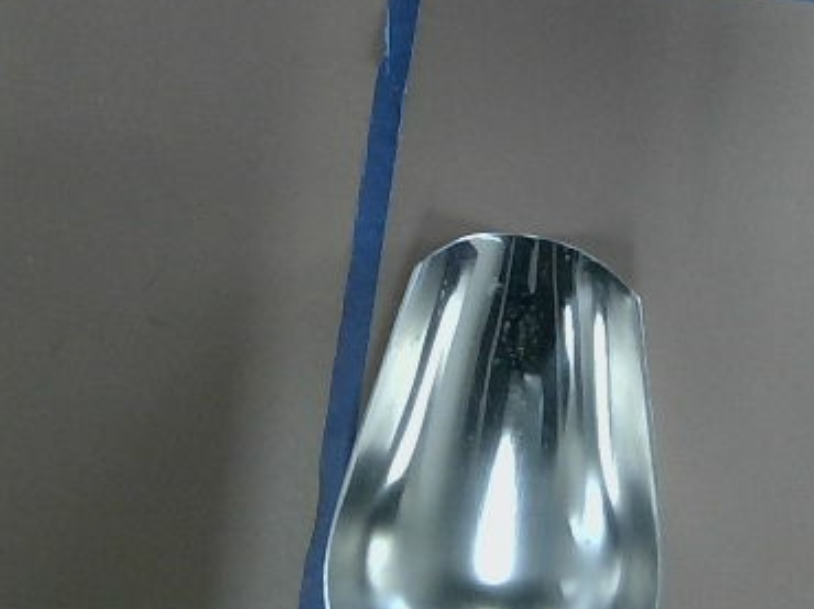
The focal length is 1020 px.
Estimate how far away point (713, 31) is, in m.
0.33
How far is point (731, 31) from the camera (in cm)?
33.0
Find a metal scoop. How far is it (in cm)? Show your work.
Position in the image: (496, 506)
Edges: (342, 490), (656, 490)
Apparent size = 656 - 342 = 314 px
True size ≈ 9.8 cm
Depth = focal length * true size / apparent size = 1020 * 9.8 / 314 = 31.8 cm
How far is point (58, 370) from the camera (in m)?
0.32
